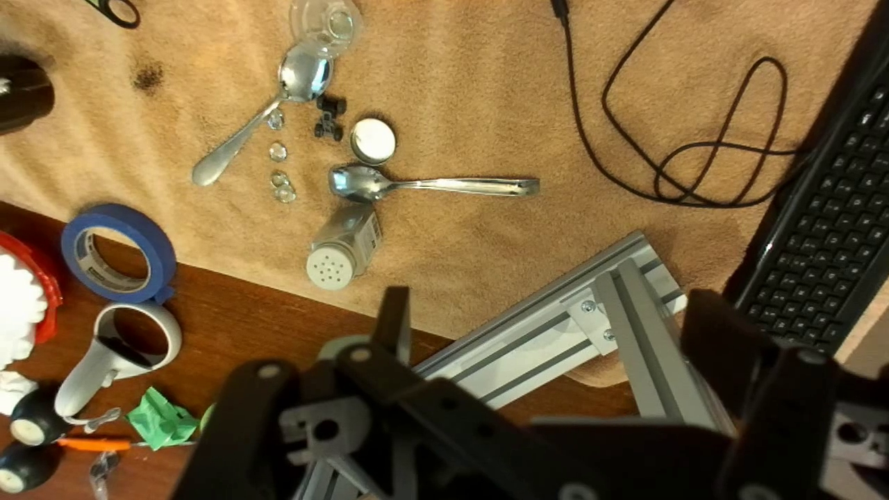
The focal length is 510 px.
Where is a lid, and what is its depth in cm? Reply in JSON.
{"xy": [374, 140], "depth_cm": 48.1}
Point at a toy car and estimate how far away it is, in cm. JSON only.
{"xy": [328, 117], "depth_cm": 46.5}
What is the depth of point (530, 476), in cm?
7.2
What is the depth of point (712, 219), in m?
0.49
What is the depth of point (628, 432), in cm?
9.3
